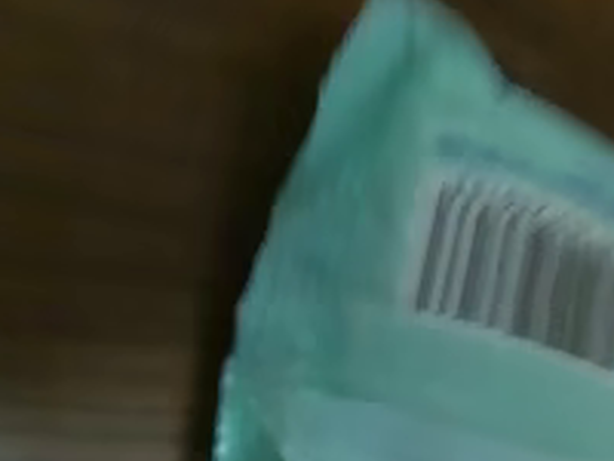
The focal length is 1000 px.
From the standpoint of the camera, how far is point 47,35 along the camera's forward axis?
99 millimetres

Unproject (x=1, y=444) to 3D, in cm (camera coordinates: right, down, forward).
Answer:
(-3.2, 2.3, 10.3)

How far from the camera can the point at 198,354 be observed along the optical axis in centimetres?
11.2

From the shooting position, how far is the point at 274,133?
11.2 cm

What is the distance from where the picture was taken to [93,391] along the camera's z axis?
107 mm

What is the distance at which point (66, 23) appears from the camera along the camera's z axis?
0.100 m

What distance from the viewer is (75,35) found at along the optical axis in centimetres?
10.0

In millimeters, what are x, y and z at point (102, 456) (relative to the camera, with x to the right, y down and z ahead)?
(-23, 25, 109)

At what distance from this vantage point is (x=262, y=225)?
0.372 ft

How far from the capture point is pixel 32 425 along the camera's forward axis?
10.4 cm

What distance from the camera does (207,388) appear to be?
11.3 cm

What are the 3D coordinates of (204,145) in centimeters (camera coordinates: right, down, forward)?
(-1.1, -0.9, 10.9)
